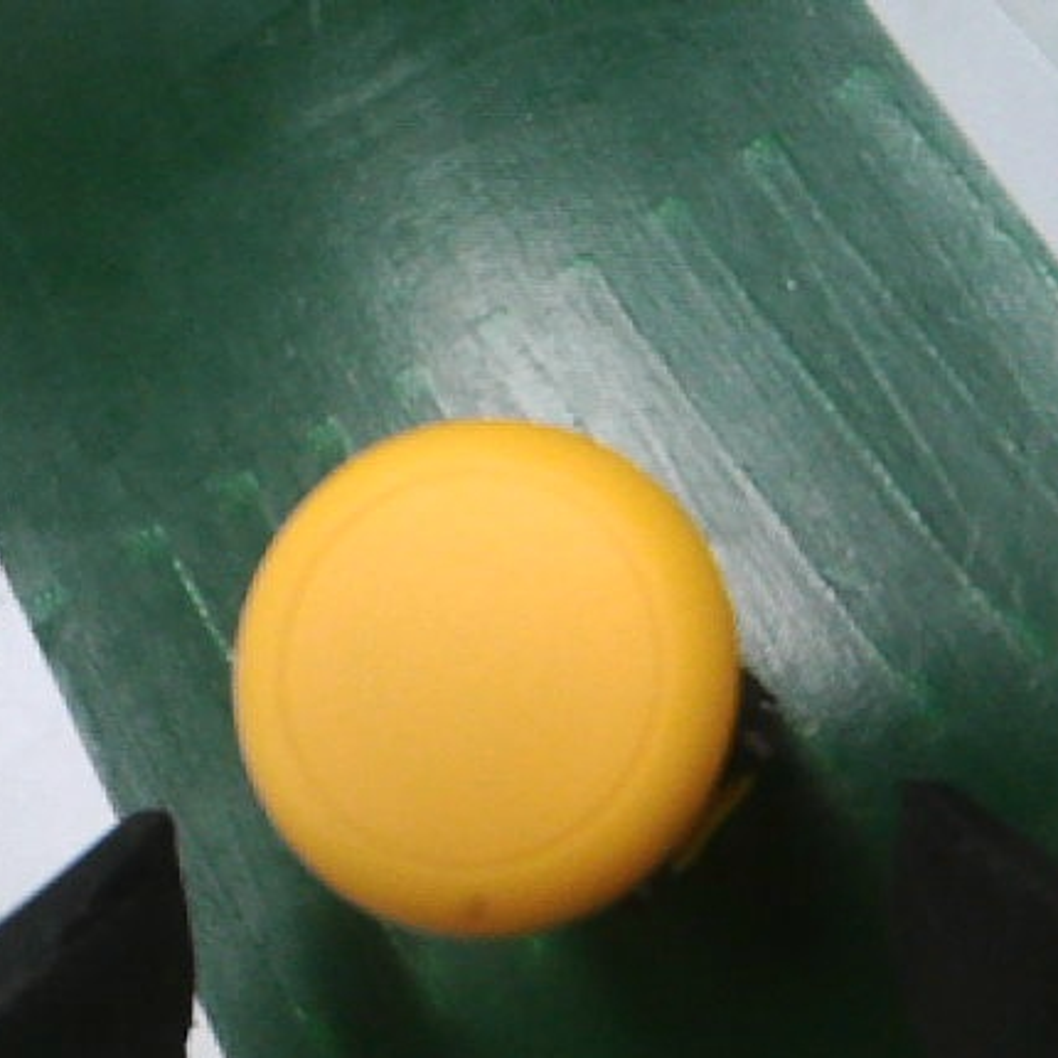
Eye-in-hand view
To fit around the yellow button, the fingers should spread 4.2 centimetres.
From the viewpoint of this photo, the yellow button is 9.8 centimetres away.
